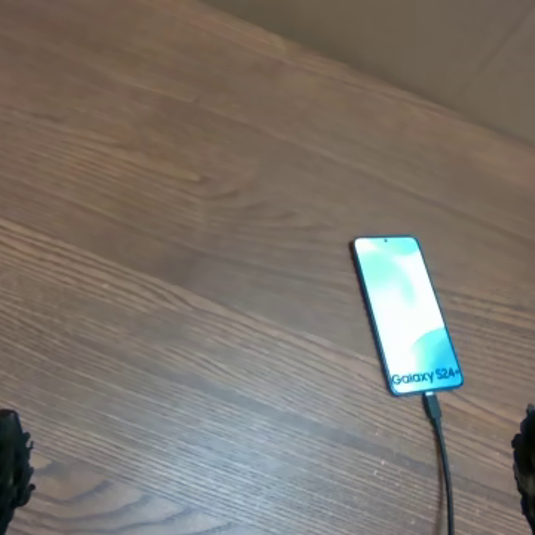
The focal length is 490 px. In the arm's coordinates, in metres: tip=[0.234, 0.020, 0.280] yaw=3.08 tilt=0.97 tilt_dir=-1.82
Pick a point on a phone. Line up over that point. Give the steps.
Phone: at (407, 315)
Going straight down, the gripper lands at: (150, 499)
Offset right in the picture ≈ 0.222 m
Offset up in the picture ≈ 0.161 m
Picture right, in the arm's axes = (cos(yaw), sin(yaw)) = (cos(3.08), sin(3.08)) = (-0.998, 0.062)
Picture up, in the arm's axes = (-sin(yaw), cos(yaw)) = (-0.062, -0.998)
Move = offset right · picture right + offset up · picture up = 0.222 · (-0.998, 0.062) + 0.161 · (-0.062, -0.998) = (-0.232, -0.147) m
Target = tip + move = (0.234, 0.020) + (-0.232, -0.147) = (0.002, -0.127) m
Length of the move = √((-0.232)² + (-0.147)²) = 0.275 m
Lined up before the move (within 0.02 m)? 0.275 ≥ 0.02, so no
